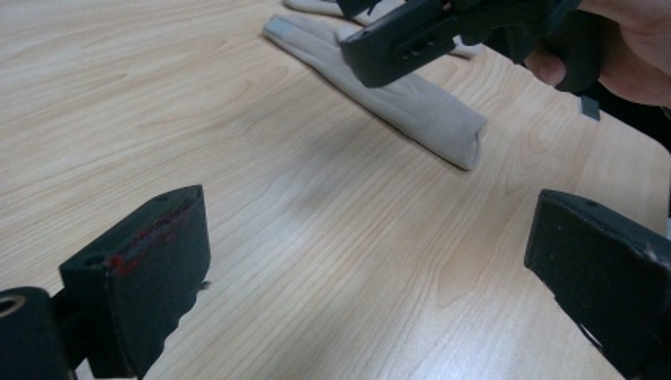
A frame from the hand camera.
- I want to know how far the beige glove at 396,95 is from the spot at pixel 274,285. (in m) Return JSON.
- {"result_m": 0.203}
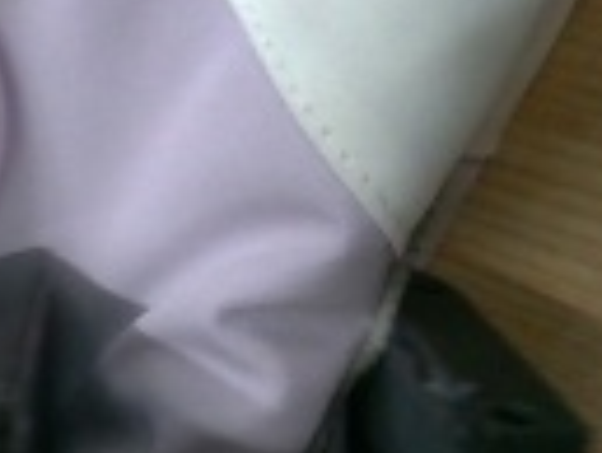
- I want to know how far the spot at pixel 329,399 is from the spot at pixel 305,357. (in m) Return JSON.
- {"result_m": 0.005}
